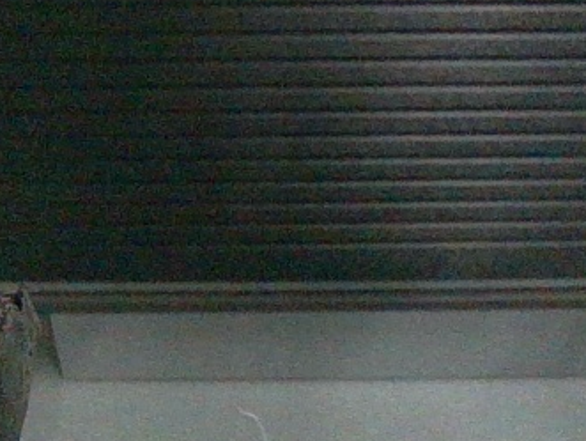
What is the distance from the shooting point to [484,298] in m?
0.707

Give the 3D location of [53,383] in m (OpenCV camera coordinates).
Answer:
(-0.257, 0.175, 0.774)

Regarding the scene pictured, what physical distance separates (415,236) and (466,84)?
0.483 ft

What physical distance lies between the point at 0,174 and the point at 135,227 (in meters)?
0.122

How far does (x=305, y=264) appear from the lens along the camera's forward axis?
0.656m

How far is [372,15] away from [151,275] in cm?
31.9

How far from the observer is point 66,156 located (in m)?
0.576

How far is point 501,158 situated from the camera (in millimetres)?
595

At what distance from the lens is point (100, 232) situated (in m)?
0.624

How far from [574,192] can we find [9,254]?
1.633 feet

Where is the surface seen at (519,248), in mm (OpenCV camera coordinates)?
(202, 24, 654)

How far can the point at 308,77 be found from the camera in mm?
542

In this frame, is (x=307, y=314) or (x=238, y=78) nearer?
(x=238, y=78)

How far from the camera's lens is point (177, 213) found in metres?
0.617

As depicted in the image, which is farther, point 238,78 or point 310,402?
point 310,402

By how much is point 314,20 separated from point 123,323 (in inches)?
14.27

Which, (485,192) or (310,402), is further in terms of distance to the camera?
(310,402)

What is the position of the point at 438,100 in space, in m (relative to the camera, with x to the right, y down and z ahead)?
(0.114, -0.095, 0.562)

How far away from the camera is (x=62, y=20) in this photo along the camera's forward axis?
1.687 feet

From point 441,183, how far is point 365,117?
3.64 inches

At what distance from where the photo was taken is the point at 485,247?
648 millimetres
